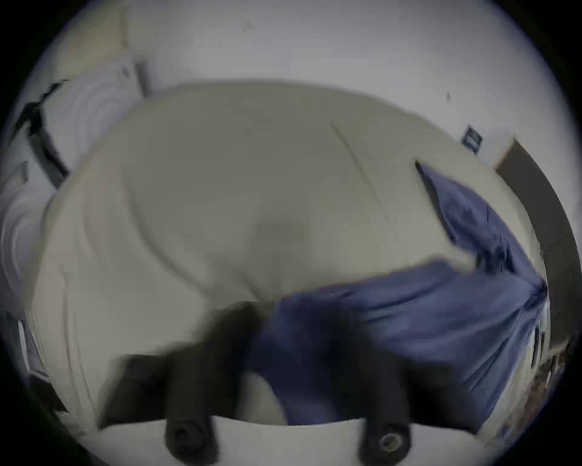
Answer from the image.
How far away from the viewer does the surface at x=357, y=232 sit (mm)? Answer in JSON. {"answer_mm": 150}
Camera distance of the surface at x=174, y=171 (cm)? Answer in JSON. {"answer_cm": 18}
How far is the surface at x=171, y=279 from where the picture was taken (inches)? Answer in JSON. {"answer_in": 4}
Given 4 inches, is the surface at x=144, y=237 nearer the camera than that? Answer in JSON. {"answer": false}
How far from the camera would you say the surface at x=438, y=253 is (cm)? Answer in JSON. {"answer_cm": 15}
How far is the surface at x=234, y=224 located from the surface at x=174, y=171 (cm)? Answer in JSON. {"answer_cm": 13}
